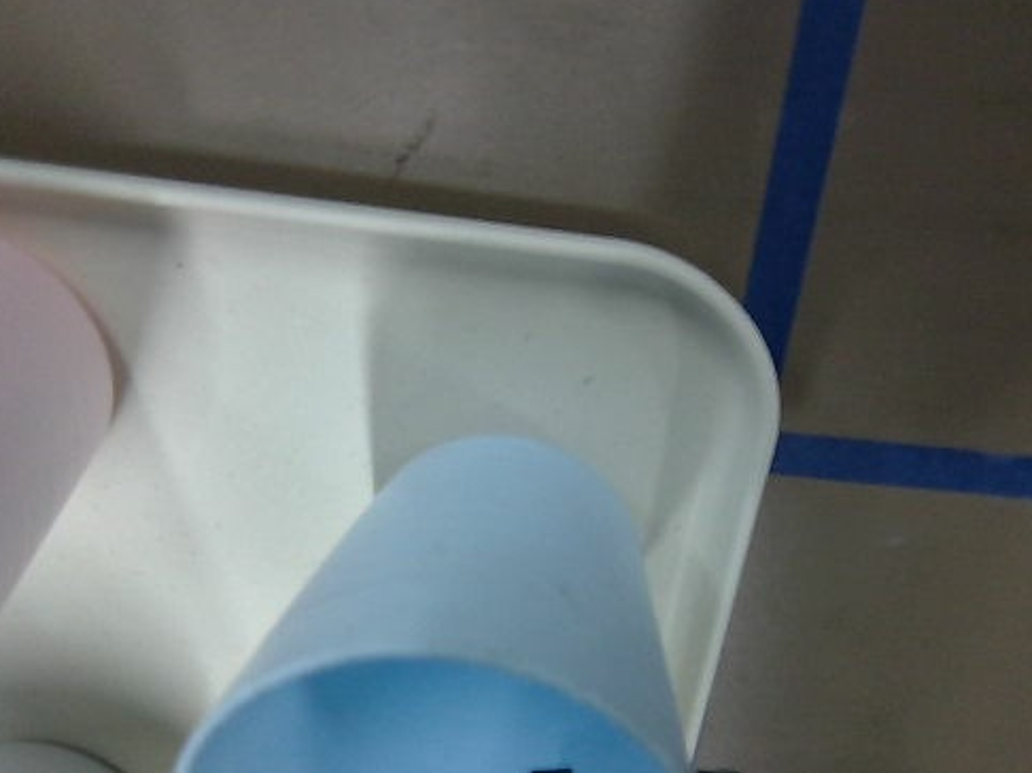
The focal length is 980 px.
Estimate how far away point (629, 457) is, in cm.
20.3
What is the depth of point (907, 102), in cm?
16.9
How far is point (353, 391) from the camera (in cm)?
19.9
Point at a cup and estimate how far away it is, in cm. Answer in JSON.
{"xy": [470, 646], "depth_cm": 12.3}
